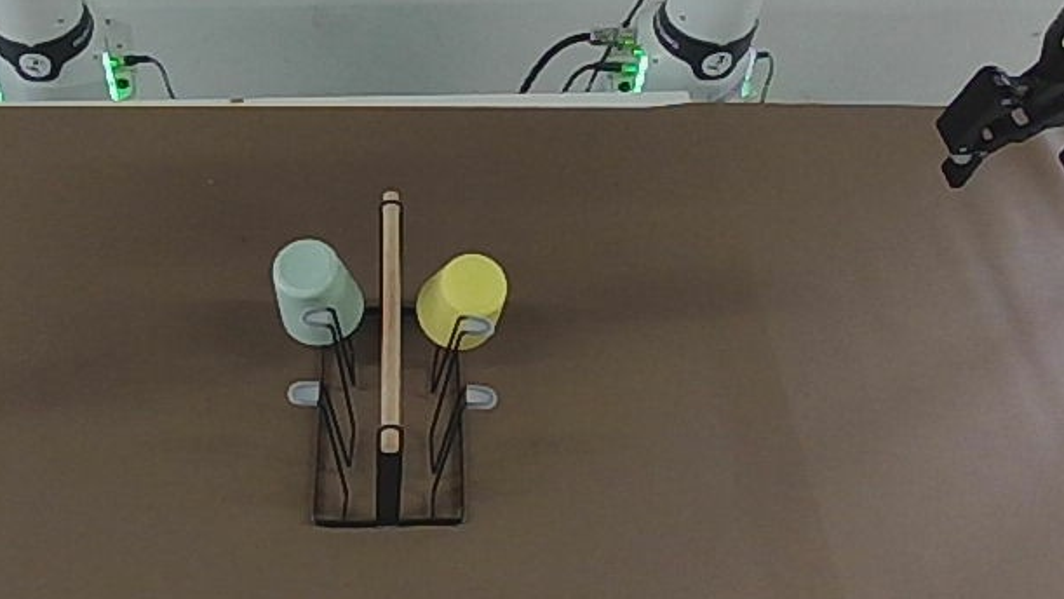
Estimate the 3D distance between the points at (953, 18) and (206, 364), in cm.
163.8
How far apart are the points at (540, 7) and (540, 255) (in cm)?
94.3
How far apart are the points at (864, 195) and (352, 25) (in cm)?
103.5
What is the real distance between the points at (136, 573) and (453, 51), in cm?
134.0
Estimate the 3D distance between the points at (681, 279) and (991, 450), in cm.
32.5
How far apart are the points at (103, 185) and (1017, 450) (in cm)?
95.4
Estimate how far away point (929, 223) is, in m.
1.157
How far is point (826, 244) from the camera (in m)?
1.136
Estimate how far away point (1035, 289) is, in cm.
111.1
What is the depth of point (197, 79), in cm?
201.8
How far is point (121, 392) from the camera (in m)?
1.018
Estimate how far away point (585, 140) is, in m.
1.226
